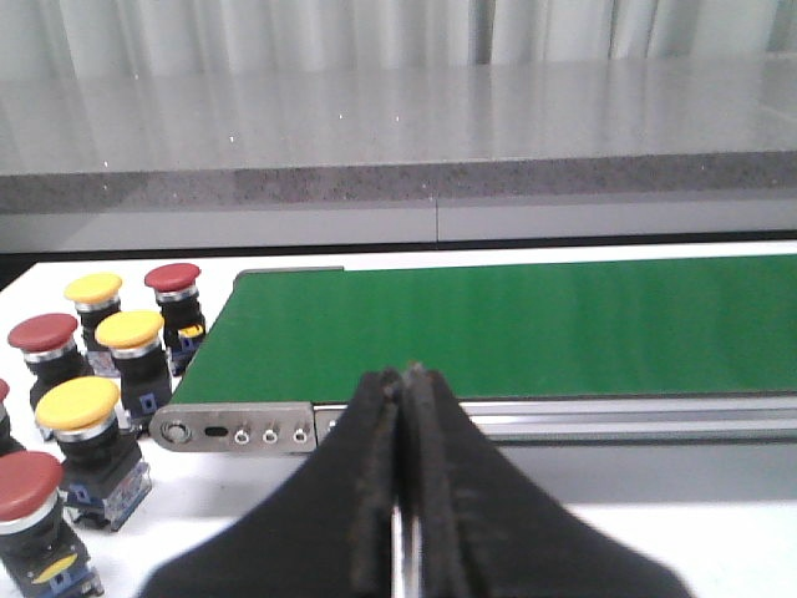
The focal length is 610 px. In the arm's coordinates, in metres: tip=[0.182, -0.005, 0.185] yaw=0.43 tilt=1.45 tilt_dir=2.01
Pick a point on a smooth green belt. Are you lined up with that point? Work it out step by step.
Smooth green belt: pixel (523, 324)
Going straight down, the gripper lands: below the image
Error right in the image ≈ 0.075 m
Error up in the image ≈ 0.225 m
Image right, in the arm's axes = (cos(yaw), sin(yaw)) = (cos(0.43), sin(0.43)) = (0.909, 0.417)
Image up, in the arm's axes = (-sin(yaw), cos(yaw)) = (-0.417, 0.909)
Move = error right · image right + error up · image up = 0.075 · (0.909, 0.417) + 0.225 · (-0.417, 0.909) = (-0.026, 0.236) m
Goal = tip + move = (0.182, -0.005) + (-0.026, 0.236) = (0.156, 0.231) m
Length of the move = √((-0.026)² + 0.236²) = 0.237 m
Lined up (within 0.02 m)? 0.237 ≥ 0.02, so no
